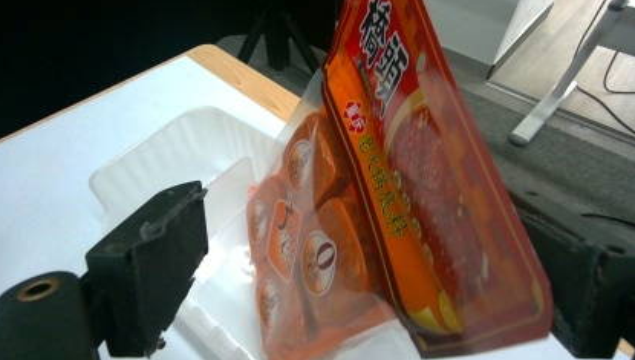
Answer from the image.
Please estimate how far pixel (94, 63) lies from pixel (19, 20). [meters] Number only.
0.230
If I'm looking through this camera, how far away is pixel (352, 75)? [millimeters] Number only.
199
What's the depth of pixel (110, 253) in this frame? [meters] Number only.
0.060
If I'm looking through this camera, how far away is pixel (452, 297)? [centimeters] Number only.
12.1
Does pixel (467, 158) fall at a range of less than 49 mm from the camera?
No
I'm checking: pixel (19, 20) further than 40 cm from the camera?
Yes
